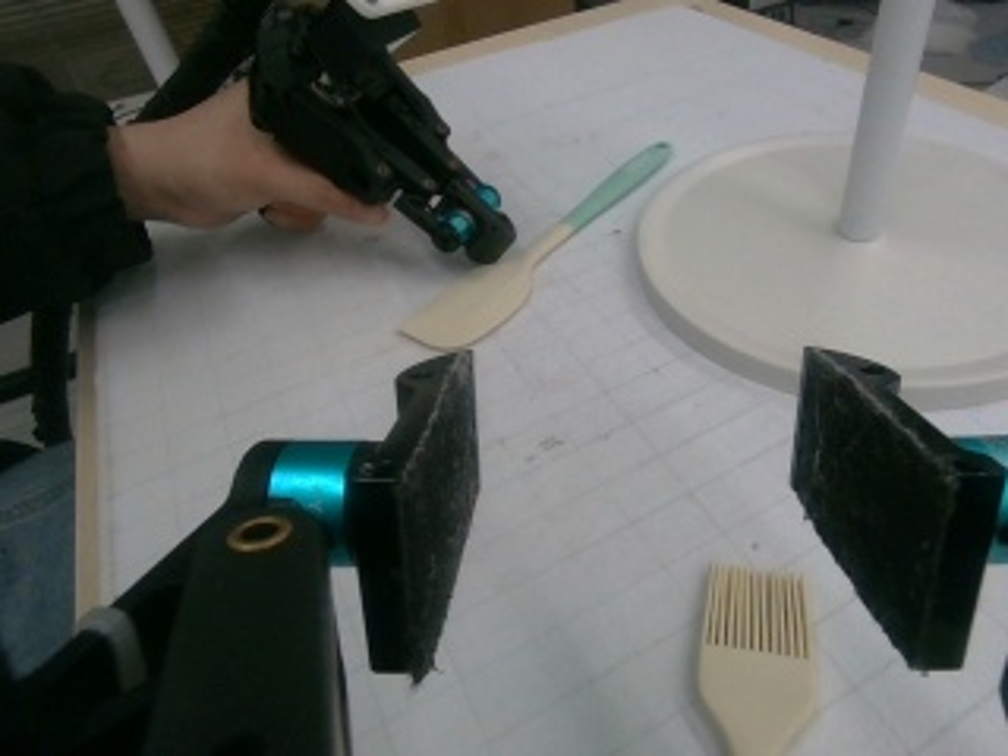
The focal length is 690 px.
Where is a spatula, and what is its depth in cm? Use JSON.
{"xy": [754, 663], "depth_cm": 18.8}
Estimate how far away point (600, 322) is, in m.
0.310
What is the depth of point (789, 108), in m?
0.447
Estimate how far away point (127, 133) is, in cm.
32.9
